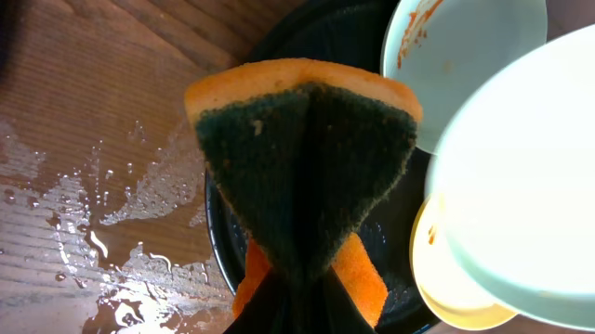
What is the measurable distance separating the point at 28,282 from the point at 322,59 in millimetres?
267

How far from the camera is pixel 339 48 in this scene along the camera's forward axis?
0.259 m

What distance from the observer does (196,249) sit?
241mm

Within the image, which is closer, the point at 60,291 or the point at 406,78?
the point at 60,291

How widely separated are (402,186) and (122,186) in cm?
25.1

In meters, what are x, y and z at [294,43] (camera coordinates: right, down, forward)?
(-0.005, -0.100, 0.241)

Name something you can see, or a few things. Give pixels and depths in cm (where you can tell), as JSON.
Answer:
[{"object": "folded sponge", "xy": [302, 167]}, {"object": "bench", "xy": [122, 204], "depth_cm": 21.5}]

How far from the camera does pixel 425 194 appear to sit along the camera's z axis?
32.4 cm

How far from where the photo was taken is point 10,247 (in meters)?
0.193

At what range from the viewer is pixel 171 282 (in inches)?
9.32

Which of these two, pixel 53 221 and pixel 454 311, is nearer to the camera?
pixel 53 221

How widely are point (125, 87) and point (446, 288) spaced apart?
380 millimetres

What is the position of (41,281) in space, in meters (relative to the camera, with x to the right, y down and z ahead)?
(-0.176, 0.078, 0.203)

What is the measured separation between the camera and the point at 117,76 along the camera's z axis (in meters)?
0.203

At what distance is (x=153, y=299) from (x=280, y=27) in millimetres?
232

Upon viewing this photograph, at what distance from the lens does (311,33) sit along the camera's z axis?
24.6 centimetres

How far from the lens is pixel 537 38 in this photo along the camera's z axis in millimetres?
290
